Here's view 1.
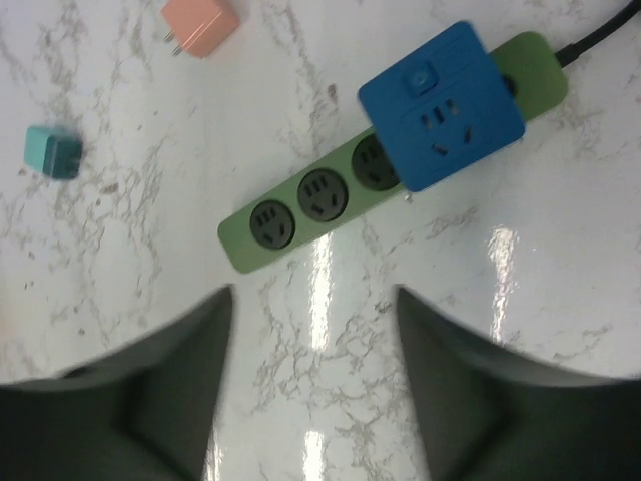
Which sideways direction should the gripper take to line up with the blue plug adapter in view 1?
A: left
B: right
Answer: B: right
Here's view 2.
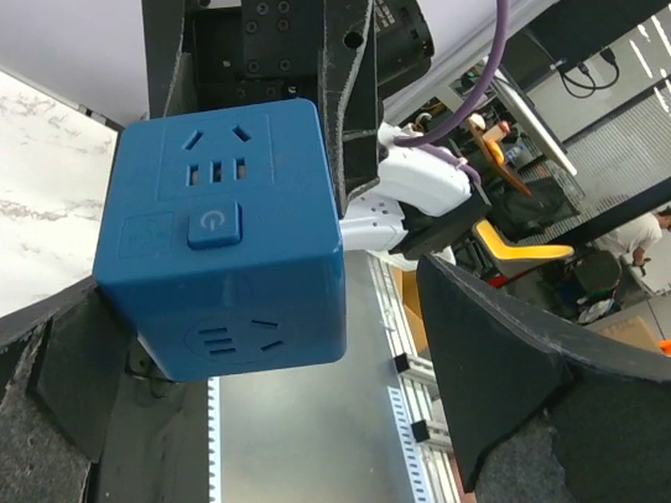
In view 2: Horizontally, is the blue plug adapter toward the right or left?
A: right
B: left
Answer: B: left
